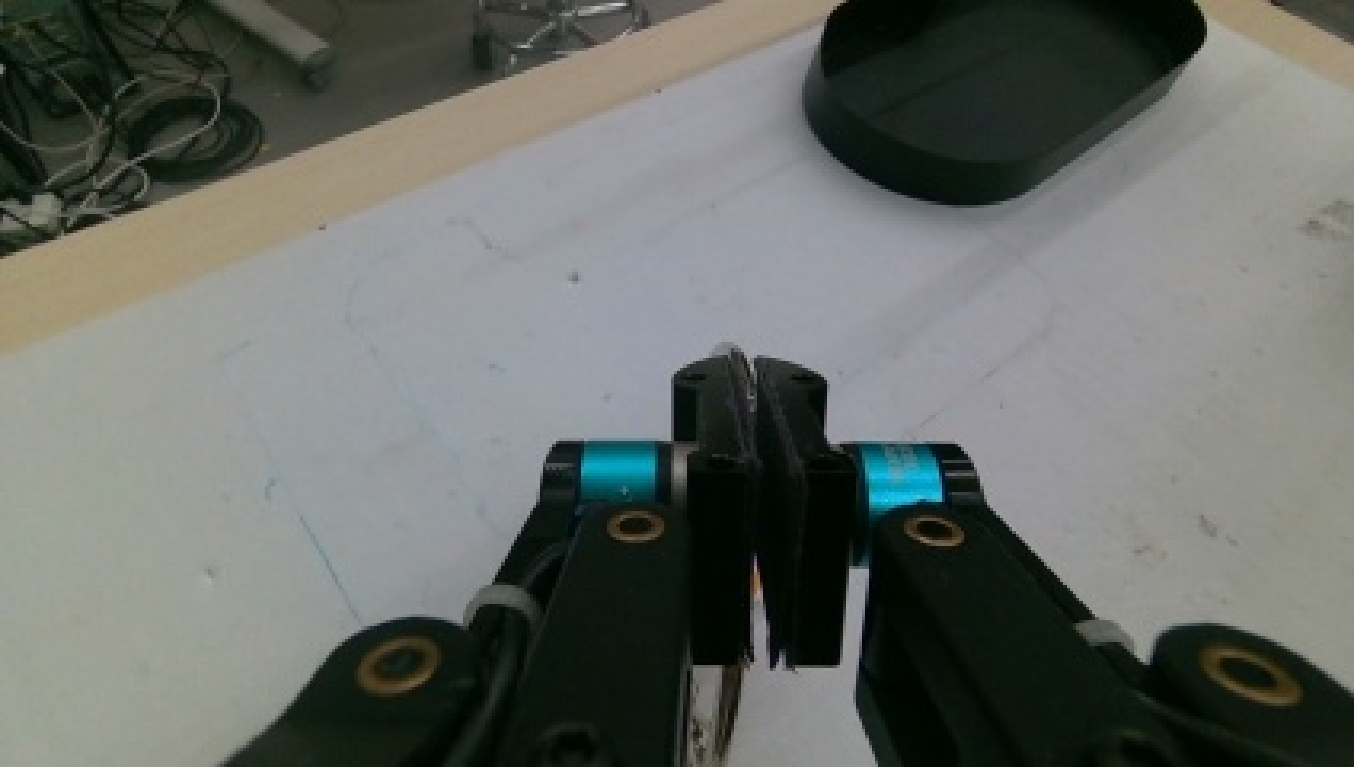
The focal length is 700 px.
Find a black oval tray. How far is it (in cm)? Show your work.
Location: (966, 91)
Edge pixels: (806, 102), (1148, 102)
Size in pixels = 1148 − 806 = 342 px
Physical size ≈ 20.1 cm
Distance from the camera = focal length × physical size / size in pixels = 700 × 20.1 / 342 = 41.1 cm
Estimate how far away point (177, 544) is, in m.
0.24
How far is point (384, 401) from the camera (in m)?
0.28
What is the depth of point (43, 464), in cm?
25.3
